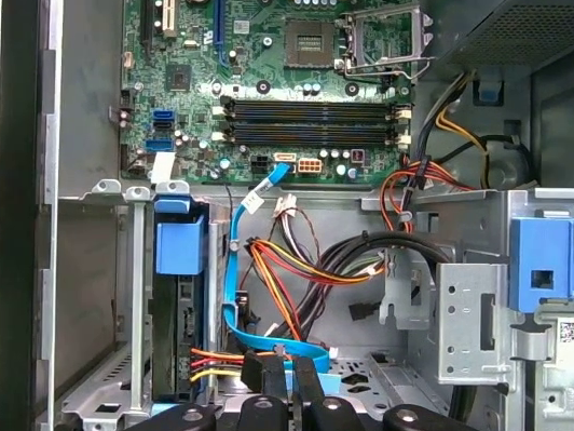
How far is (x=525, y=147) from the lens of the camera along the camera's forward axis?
371 millimetres

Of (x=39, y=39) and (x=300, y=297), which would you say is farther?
(x=300, y=297)

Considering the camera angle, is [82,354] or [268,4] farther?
[268,4]

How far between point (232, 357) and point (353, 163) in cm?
20.0

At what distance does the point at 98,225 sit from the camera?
1.044ft

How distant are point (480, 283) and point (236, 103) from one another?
0.229 m

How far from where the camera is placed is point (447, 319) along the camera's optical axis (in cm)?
21.7

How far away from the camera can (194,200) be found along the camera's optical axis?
21.8 centimetres

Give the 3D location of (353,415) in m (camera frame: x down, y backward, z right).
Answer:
(0.048, -0.105, 0.016)

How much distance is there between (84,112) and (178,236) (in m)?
0.141

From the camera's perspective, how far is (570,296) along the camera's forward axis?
209 mm

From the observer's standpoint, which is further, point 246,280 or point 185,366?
point 246,280

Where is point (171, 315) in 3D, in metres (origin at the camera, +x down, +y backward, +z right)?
(0.052, -0.219, -0.060)

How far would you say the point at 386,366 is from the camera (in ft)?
1.180

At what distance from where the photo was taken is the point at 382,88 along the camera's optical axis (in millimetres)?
361

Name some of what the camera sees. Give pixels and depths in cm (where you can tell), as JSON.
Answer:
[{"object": "blue data cable", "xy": [234, 270]}, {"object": "disk", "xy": [175, 346], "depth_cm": 21.9}]

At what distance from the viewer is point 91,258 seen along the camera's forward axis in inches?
12.02

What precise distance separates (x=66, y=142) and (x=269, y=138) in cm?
15.4
